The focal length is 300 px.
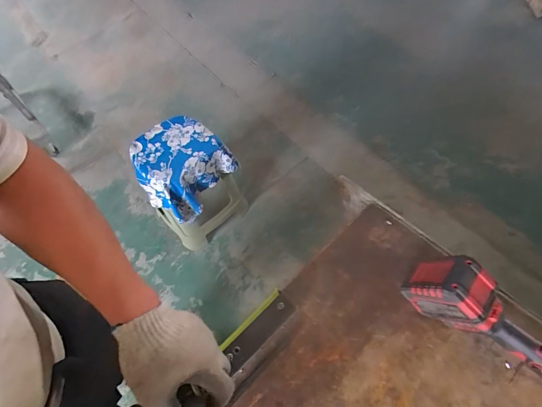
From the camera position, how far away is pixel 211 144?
3.894 feet

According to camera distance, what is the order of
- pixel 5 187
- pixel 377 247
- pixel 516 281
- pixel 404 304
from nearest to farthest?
pixel 5 187, pixel 404 304, pixel 377 247, pixel 516 281

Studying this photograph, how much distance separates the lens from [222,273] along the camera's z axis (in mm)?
1381

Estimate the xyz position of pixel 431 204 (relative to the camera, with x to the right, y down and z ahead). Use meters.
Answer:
(0.817, 0.007, 1.551)

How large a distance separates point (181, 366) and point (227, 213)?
1.14 meters

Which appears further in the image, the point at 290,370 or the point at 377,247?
the point at 377,247

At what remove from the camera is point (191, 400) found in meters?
0.35

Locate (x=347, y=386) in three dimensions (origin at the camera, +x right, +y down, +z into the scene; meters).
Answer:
(0.123, 0.292, 0.487)

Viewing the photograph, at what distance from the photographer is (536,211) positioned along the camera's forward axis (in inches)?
55.18

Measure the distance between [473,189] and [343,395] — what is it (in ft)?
4.57

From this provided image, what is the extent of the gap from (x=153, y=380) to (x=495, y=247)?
1635 millimetres

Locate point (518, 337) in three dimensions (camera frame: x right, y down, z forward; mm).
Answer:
(367, 199, 453)

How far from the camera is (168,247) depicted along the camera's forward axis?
1.48 metres

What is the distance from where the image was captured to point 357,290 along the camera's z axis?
56.7 cm

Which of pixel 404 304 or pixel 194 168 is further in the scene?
pixel 194 168

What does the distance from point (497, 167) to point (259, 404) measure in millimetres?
1811

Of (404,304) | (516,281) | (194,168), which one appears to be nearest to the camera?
(404,304)

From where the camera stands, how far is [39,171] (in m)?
0.33

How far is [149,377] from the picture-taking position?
0.32 m

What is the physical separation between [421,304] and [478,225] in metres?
1.24

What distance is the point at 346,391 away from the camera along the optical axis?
0.48 m

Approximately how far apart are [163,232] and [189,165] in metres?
0.54

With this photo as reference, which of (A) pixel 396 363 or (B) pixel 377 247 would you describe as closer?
(A) pixel 396 363
